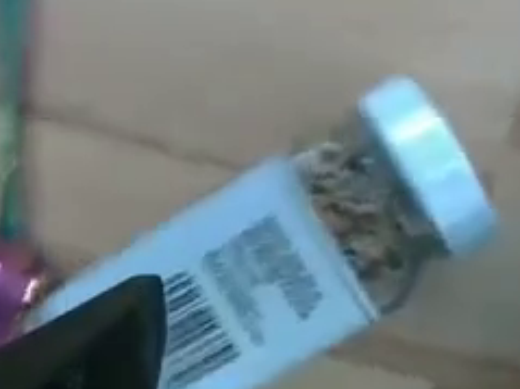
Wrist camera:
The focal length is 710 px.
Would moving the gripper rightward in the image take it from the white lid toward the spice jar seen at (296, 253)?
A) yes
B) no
B)
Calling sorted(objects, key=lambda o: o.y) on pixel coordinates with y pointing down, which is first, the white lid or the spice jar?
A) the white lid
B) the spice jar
A)
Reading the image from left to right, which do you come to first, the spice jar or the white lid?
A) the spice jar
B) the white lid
A)
